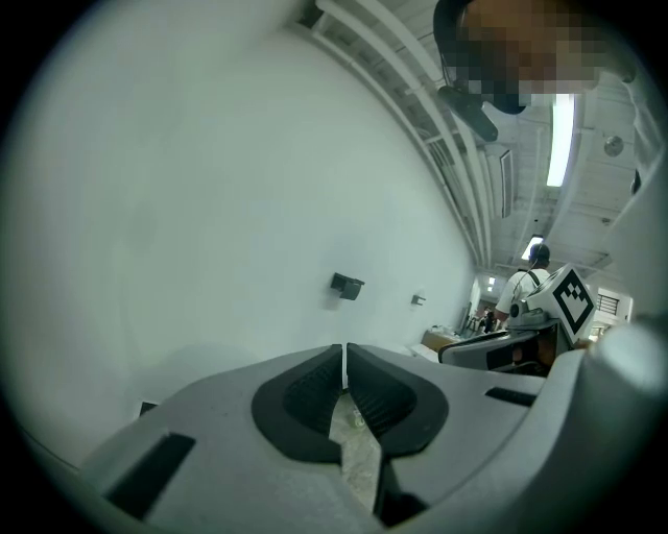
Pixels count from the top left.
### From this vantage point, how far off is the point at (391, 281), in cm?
133.2 cm

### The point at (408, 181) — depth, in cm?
125.9 cm

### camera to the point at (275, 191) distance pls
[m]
0.659 m

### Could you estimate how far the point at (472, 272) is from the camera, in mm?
3937 mm

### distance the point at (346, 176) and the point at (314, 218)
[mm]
338 mm

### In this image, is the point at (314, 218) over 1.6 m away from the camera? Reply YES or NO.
NO

